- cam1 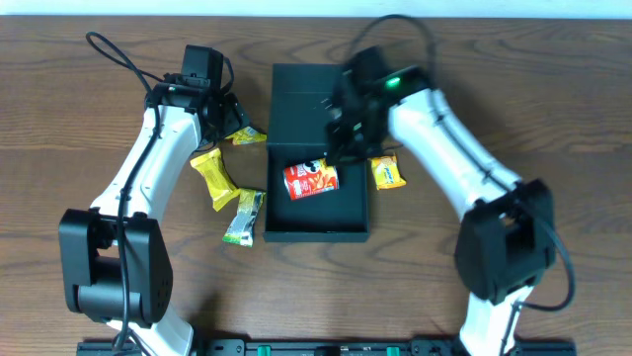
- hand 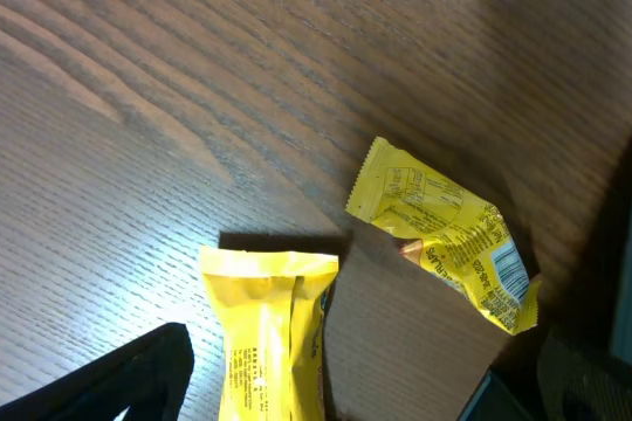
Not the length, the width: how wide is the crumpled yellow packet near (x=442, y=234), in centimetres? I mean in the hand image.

Around 4.3 centimetres, I'd say.

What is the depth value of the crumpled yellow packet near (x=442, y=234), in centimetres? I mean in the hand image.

Close to 17.5 centimetres.

